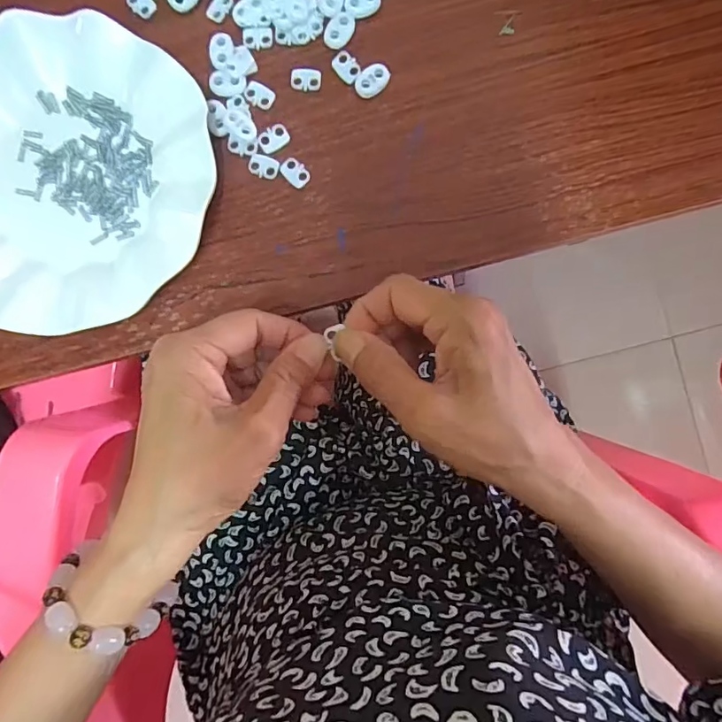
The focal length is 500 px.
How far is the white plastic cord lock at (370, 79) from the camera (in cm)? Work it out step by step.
Edge pixels: (356, 93), (387, 68)
Physical span: about 2.5 cm
Span in the image = sqrt((387 - 356)^2 + (93 - 68)^2) = 40 px
Depth = focal length * physical span / span in the image = 500 * 2.5 / 40 = 31.2 cm
